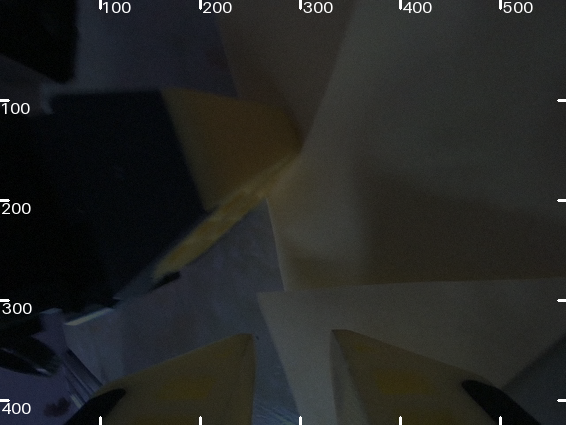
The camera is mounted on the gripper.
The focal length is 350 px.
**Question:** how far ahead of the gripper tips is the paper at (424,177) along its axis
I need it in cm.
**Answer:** approximately 1.6 centimetres

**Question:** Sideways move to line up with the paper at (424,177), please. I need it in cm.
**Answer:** right by 3.4 centimetres

